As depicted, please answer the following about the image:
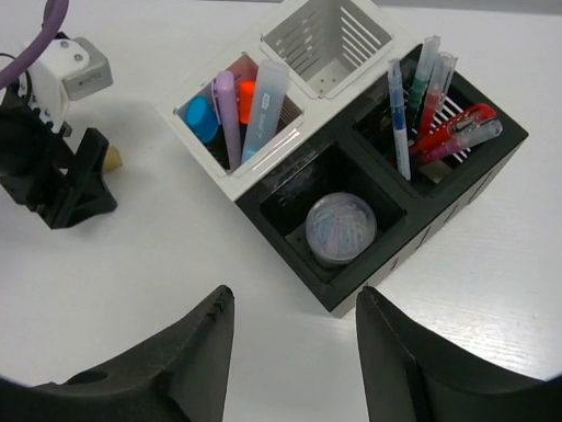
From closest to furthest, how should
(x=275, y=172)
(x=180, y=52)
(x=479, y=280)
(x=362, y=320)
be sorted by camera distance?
(x=362, y=320), (x=275, y=172), (x=479, y=280), (x=180, y=52)

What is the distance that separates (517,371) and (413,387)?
14.44 inches

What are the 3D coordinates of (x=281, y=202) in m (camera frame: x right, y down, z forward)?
(0.000, -0.007, 0.339)

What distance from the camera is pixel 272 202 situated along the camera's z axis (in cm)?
32.7

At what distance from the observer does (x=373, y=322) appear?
0.113 m

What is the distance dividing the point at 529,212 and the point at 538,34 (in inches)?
7.77

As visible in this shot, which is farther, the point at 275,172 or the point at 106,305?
the point at 106,305

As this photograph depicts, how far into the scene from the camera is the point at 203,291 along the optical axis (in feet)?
1.438

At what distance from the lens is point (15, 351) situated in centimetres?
45.8

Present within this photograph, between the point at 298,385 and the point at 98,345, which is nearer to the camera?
the point at 298,385

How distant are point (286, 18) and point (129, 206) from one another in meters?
0.260

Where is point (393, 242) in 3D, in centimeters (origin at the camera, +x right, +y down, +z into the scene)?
(7.7, 2.2, 28.9)

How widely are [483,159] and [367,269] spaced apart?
11.1cm

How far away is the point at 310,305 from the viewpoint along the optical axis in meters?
0.415

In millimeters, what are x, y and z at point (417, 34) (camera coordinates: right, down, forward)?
(151, -194, 473)

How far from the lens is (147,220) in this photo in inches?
18.55

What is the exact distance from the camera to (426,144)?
0.331m

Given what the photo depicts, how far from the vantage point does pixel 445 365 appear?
77 mm

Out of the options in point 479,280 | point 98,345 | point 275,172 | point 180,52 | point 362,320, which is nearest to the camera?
point 362,320

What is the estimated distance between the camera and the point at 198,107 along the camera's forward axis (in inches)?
13.58

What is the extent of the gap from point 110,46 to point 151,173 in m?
0.184

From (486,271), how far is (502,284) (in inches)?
0.70

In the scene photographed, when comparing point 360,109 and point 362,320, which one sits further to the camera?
point 360,109
